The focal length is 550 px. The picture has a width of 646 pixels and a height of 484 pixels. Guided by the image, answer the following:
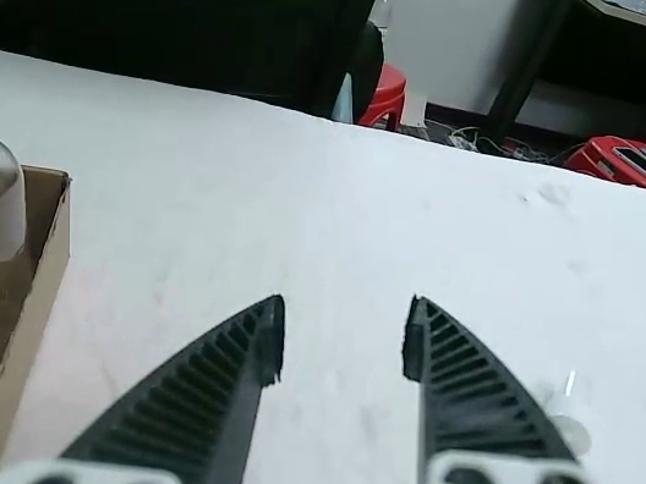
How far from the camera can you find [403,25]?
2.084 meters

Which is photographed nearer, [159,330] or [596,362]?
[159,330]

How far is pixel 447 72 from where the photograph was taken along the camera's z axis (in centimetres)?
221.0

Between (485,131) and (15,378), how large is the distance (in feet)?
7.592

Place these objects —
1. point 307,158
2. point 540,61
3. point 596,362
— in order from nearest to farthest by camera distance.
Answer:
point 596,362, point 307,158, point 540,61

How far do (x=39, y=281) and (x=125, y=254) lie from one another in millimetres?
73

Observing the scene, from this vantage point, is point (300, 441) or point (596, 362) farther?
point (596, 362)

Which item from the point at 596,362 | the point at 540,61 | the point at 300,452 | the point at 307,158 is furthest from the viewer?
the point at 540,61

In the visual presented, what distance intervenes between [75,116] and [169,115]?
67 mm

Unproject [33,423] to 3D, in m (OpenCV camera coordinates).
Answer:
(-0.114, 0.071, 0.221)

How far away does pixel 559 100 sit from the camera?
2.213 meters

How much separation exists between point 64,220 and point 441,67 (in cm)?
214.9

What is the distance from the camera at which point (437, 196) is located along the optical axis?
0.432 m

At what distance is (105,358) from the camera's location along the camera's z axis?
24.8 cm

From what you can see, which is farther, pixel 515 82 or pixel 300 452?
pixel 515 82

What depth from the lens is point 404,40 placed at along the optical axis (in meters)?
2.128

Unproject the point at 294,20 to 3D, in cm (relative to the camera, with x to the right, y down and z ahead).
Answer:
(-3.0, -23.2, 57.1)

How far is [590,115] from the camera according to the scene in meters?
2.241

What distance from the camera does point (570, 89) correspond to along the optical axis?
2177 millimetres

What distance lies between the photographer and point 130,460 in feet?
0.272

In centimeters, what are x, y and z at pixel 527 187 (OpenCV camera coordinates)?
(18.0, -4.8, 48.3)

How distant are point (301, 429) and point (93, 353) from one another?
98 mm

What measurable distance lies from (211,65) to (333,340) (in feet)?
1.362
